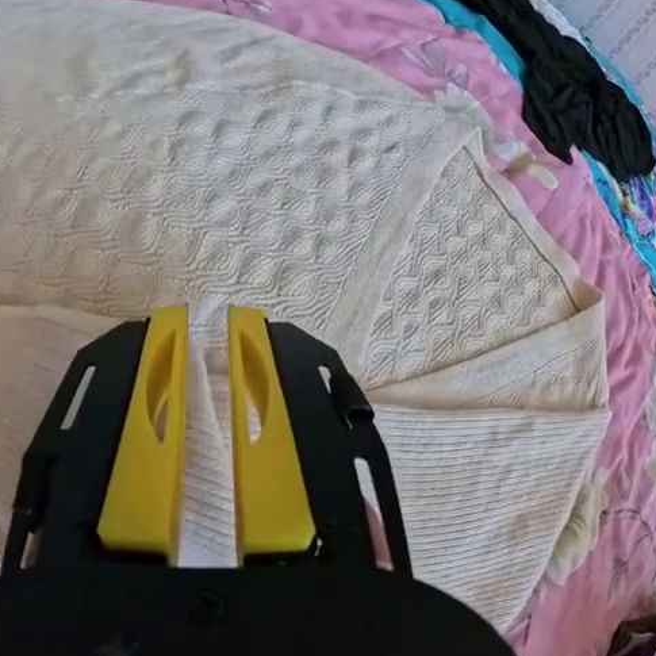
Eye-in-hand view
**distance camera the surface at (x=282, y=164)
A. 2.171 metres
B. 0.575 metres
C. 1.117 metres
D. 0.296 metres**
D.

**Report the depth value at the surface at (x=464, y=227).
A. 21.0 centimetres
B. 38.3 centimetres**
B.

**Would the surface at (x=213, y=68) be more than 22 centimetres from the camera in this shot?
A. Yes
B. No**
A.

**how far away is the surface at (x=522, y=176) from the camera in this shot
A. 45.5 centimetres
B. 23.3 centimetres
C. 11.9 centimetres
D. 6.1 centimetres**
A.

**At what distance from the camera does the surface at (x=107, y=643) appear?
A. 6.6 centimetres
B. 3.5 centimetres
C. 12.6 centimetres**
B.

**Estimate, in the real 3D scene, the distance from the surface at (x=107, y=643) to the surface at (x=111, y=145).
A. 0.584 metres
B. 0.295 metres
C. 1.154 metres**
B.

